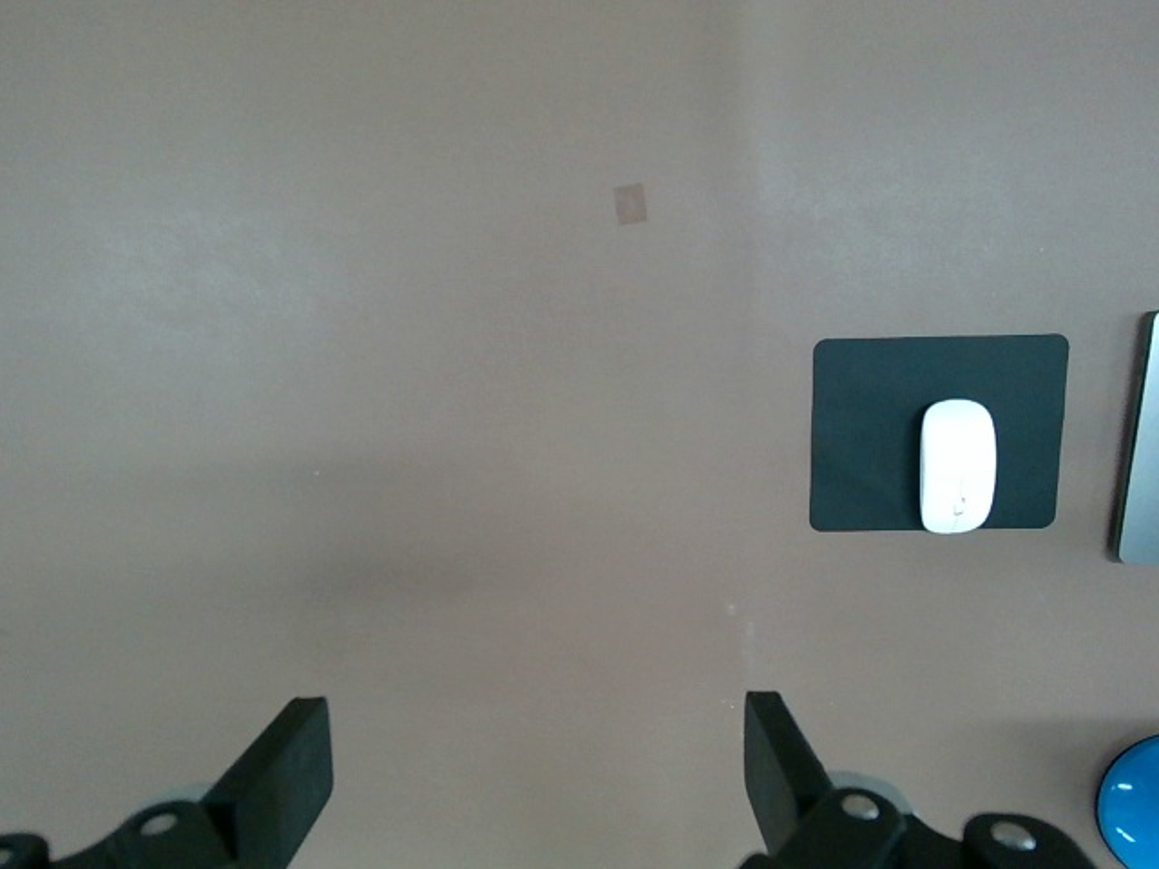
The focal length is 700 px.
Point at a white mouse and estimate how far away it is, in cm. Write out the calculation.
Position in the image: (960, 448)
Edge pixels: (957, 401), (957, 533)
Apparent size = 533 - 401 = 132 px
True size ~ 10.9 cm
Depth = focal length * true size / apparent size = 700 * 10.9 / 132 = 57.8 cm
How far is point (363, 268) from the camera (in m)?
0.568
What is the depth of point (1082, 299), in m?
0.558
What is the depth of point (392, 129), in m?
0.548
